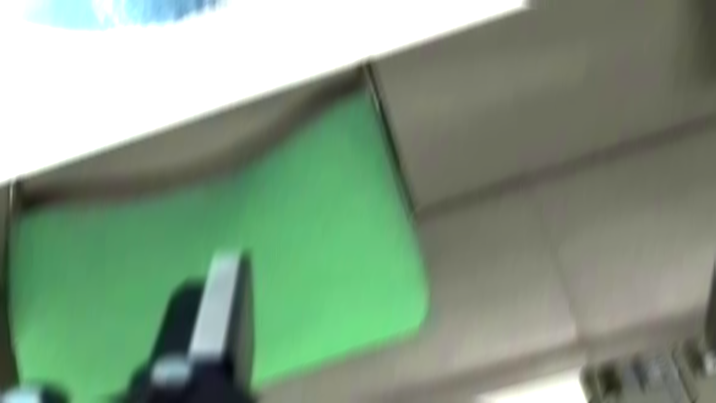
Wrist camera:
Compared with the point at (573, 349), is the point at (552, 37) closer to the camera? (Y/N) Y
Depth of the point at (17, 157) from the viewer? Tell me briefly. 504 mm from the camera.
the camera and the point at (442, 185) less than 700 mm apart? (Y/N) N
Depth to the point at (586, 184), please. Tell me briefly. Its depth is about 1397 mm.
